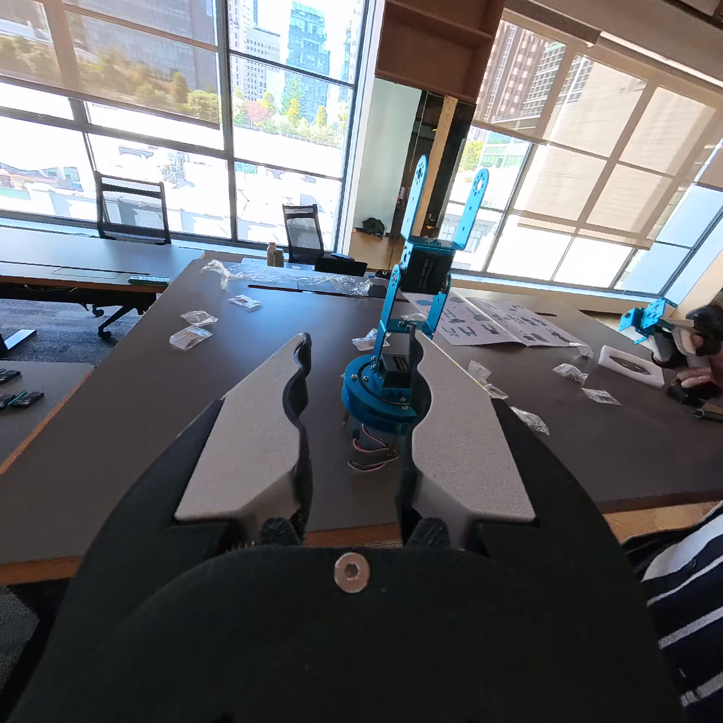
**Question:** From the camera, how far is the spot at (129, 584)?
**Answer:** roughly 5.2 cm

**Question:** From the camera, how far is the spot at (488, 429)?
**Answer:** roughly 8.2 cm

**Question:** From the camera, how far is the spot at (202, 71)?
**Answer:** roughly 268.0 cm

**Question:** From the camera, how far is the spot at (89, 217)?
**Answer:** roughly 310.1 cm

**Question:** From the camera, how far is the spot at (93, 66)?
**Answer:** roughly 253.2 cm

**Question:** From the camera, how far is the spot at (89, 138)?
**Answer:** roughly 277.3 cm

